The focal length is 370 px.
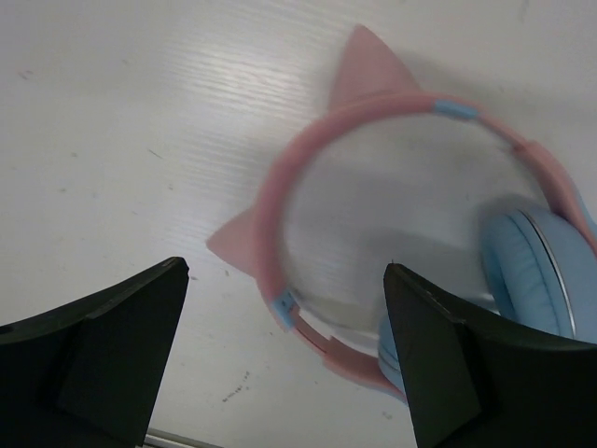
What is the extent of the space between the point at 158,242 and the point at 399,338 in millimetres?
192

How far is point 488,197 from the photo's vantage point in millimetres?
230

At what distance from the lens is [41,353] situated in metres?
0.068

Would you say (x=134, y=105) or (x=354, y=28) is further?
(x=134, y=105)

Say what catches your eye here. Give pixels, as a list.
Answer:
- pink band [279, 209]

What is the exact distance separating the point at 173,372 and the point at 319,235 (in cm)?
17.1

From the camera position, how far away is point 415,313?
110mm

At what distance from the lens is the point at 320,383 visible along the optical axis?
0.948 feet

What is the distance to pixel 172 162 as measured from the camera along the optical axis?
9.51 inches

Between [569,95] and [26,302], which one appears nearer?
[569,95]

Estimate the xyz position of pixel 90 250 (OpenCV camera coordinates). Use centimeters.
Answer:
(-15.3, 1.7, 26.9)

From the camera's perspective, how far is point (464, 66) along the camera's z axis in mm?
207

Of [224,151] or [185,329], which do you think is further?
[185,329]

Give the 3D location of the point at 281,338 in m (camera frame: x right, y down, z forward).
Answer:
(-0.013, 0.084, 0.279)

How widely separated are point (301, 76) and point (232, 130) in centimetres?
5.4

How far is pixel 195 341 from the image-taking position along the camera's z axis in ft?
0.941

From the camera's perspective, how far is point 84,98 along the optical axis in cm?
23.3

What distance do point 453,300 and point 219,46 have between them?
193 mm
